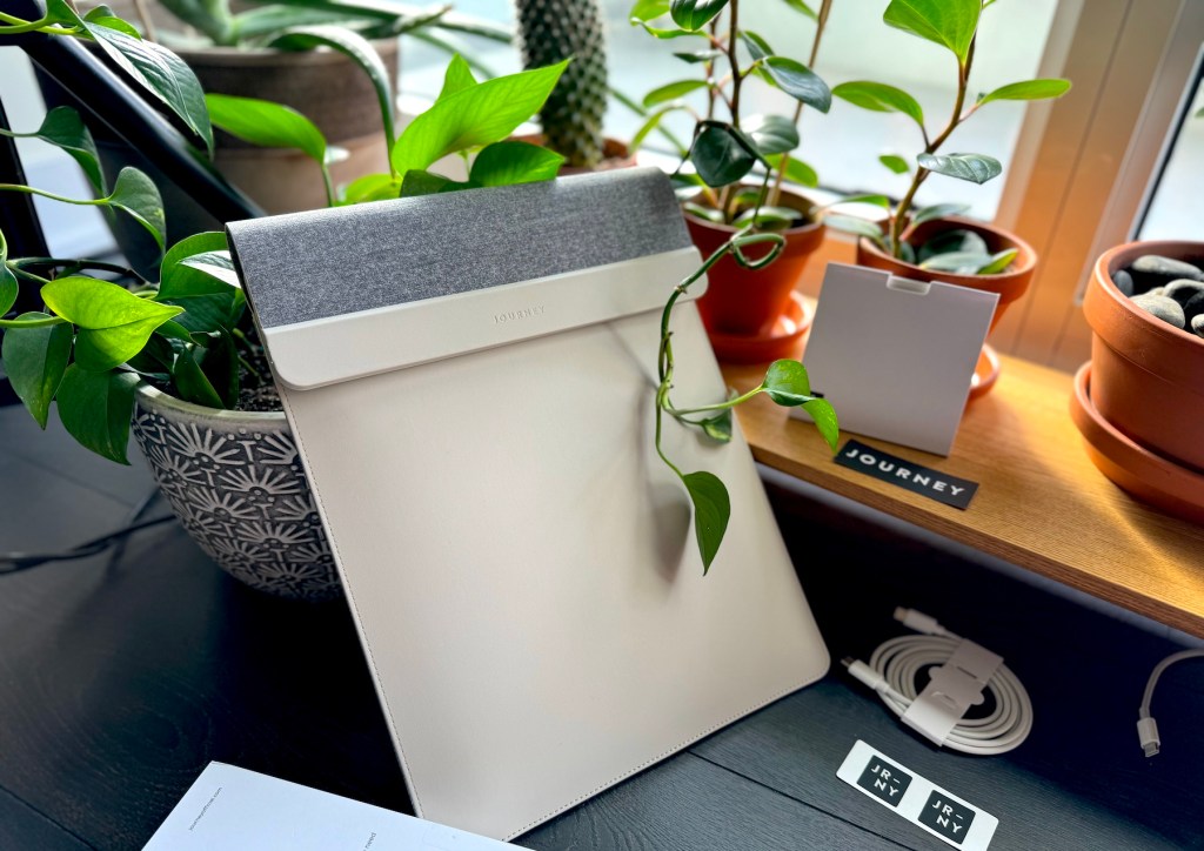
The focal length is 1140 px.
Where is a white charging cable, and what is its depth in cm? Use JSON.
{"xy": [934, 654], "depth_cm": 70.7}
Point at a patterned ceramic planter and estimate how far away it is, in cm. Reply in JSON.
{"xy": [240, 493], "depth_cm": 59.5}
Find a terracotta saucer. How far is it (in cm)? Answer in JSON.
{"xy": [766, 342], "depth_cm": 76.8}
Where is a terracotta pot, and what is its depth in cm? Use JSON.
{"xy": [309, 96], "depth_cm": 82.3}
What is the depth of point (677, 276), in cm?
67.0
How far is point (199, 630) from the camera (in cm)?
71.1
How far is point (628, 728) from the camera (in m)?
0.614
